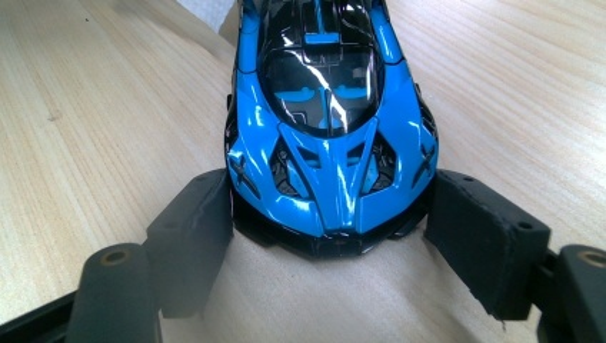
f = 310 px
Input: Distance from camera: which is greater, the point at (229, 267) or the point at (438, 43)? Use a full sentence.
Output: For the point at (229, 267) versus the point at (438, 43), the deeper object is the point at (438, 43).
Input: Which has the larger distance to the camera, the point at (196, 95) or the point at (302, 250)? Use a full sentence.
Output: When the point at (196, 95) and the point at (302, 250) are compared by camera distance, the farther is the point at (196, 95).
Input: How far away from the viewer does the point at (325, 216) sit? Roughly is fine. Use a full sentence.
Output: The point at (325, 216) has a depth from the camera of 0.09 m.
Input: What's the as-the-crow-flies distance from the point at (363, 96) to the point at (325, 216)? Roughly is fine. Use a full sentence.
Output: The distance separating the point at (363, 96) and the point at (325, 216) is roughly 0.04 m.
